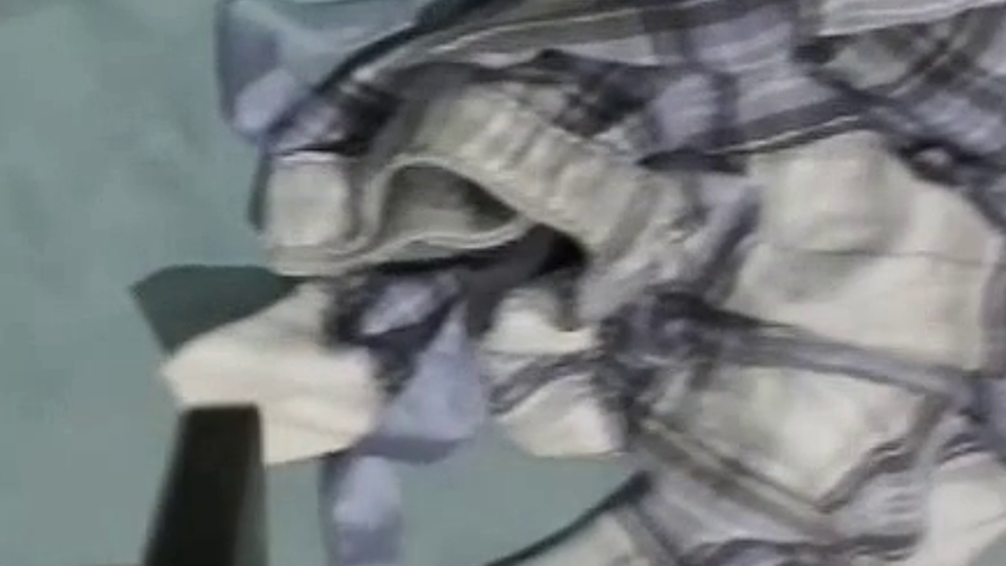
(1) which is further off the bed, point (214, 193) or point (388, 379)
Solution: Point (388, 379) is higher.
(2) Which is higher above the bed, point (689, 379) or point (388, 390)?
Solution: Point (689, 379) is higher.
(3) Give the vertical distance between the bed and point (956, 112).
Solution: It's 0.033 m up.
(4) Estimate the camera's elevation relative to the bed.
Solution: It's 0.527 m up.
